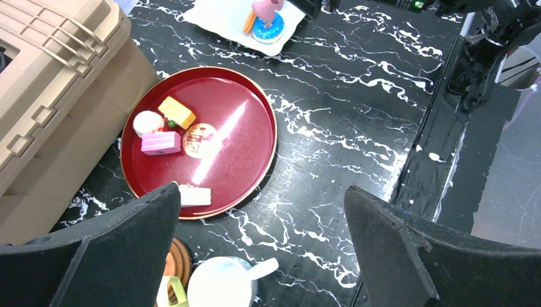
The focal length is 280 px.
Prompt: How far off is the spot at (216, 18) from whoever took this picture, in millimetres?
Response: about 599 millimeters

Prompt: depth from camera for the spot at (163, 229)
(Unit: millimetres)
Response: about 125 millimeters

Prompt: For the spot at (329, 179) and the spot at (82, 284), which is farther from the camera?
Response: the spot at (329, 179)

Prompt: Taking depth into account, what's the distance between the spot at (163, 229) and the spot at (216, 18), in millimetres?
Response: about 583 millimeters

